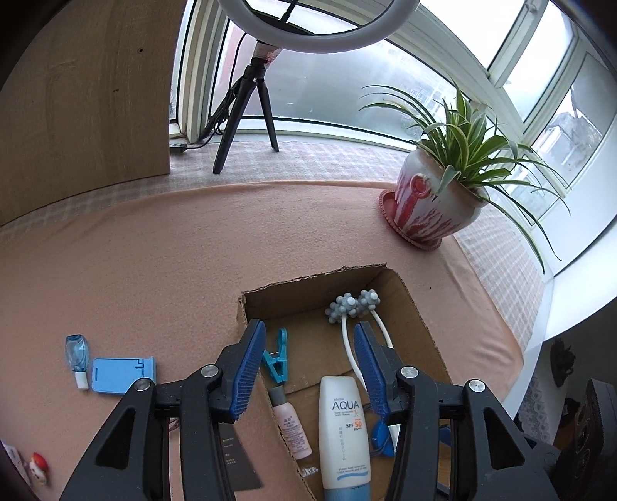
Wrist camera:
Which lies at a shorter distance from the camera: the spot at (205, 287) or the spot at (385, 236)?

The spot at (205, 287)

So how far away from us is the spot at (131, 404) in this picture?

4.8 centimetres

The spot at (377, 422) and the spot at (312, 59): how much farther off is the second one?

17.0 centimetres

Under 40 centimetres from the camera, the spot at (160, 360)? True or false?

True

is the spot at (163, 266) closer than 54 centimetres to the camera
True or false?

True

